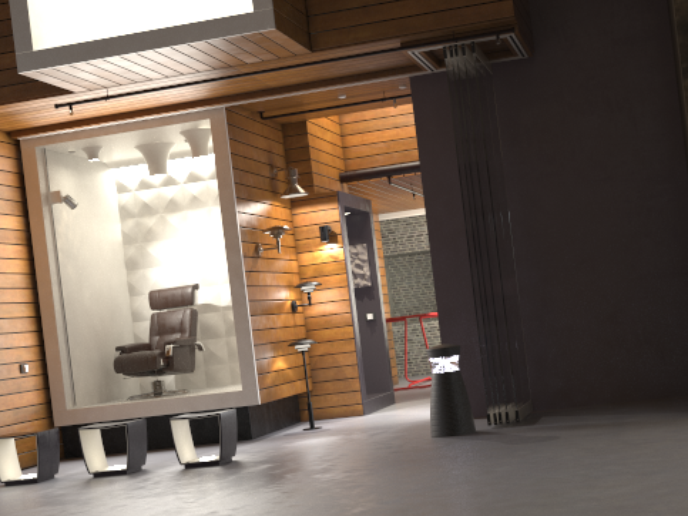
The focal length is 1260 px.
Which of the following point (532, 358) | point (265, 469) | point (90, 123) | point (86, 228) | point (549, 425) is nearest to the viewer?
point (265, 469)

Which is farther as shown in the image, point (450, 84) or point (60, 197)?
point (60, 197)

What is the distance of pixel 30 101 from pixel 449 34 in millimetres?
3499

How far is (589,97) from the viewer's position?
10.8 m

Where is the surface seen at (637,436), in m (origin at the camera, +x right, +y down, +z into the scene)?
(1.87, 1.14, 7.91)

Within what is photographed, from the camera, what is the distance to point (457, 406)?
9496 millimetres

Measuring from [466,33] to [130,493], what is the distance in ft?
14.1

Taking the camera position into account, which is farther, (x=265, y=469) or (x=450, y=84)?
(x=450, y=84)

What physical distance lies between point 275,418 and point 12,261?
2855mm

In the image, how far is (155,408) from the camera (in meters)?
11.5

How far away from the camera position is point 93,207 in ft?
42.3

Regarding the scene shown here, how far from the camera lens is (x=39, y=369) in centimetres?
1174

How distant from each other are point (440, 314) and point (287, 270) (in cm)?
216

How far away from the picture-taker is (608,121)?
10.7 m

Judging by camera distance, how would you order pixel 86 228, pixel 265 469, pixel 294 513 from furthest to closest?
1. pixel 86 228
2. pixel 265 469
3. pixel 294 513

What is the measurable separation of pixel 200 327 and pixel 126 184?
67.1 inches

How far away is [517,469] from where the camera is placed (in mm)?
7028

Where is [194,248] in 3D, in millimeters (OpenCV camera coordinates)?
(-1554, -91, 13261)

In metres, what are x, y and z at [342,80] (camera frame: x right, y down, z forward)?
(-0.01, -1.52, 10.99)

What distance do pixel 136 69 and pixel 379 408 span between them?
513 centimetres

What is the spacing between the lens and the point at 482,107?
9.86 meters

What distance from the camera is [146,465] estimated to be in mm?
10224

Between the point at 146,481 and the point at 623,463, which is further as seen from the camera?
the point at 146,481
